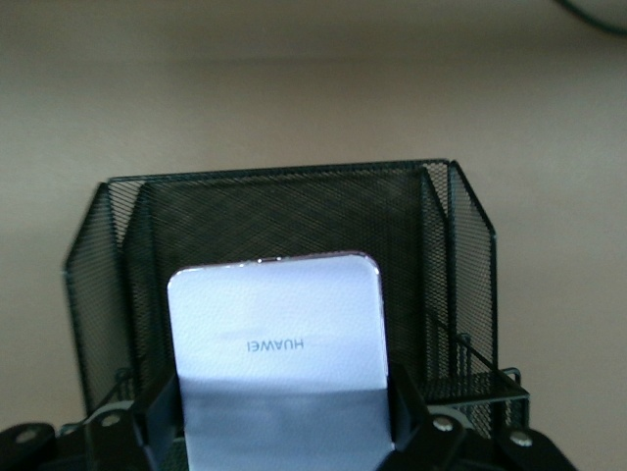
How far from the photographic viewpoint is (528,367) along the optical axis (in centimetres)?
37.7

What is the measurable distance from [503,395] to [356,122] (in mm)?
235

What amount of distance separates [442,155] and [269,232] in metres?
0.170

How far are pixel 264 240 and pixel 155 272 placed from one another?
0.097m

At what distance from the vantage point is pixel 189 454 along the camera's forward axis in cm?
13.7

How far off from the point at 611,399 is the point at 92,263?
495 mm

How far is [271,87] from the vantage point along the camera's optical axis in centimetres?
32.1

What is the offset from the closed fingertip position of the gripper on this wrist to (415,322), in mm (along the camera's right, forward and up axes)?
(105, 194, -21)

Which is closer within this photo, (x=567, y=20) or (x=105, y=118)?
(x=105, y=118)

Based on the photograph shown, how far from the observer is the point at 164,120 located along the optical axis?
0.316 m

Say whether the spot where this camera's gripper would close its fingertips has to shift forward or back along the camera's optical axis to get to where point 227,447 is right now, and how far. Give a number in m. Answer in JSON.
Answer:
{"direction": "back", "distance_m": 0.028}

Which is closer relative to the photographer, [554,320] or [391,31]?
[391,31]

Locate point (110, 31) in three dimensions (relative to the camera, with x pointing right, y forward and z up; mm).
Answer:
(-167, 304, 166)

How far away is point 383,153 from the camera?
13.27 inches

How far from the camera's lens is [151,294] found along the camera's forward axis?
32.1 centimetres

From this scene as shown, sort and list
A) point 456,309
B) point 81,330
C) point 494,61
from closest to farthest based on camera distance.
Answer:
point 81,330
point 456,309
point 494,61

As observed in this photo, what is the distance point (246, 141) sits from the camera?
1.064ft

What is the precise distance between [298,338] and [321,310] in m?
0.013

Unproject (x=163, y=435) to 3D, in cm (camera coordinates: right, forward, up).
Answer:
(-5.0, 12.4, -6.5)

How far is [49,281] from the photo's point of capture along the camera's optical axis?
32.2cm

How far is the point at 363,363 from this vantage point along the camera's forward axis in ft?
0.434

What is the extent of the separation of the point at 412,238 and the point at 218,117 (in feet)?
0.662

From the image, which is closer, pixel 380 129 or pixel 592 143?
pixel 380 129

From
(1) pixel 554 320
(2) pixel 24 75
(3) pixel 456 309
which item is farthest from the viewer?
(1) pixel 554 320

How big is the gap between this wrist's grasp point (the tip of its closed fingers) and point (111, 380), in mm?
141

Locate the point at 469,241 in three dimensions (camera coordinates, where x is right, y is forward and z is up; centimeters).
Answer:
(10.3, 25.4, -0.3)

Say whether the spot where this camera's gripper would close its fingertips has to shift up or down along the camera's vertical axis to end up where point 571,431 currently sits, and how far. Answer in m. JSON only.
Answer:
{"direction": "down", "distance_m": 0.142}
